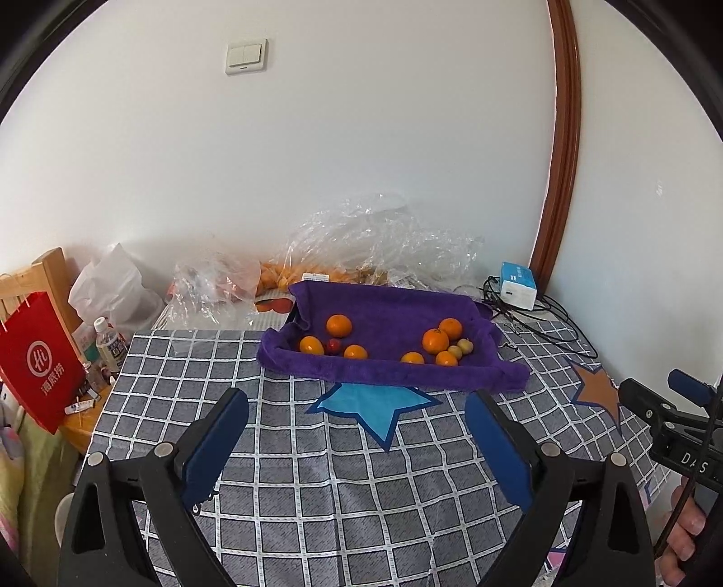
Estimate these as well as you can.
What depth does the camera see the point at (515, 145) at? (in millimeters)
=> 526
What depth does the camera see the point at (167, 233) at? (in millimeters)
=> 542
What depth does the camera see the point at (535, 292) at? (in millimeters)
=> 542
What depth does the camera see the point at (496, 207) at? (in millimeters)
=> 615
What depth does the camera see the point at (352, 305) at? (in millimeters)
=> 521
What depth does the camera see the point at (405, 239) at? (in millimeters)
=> 586
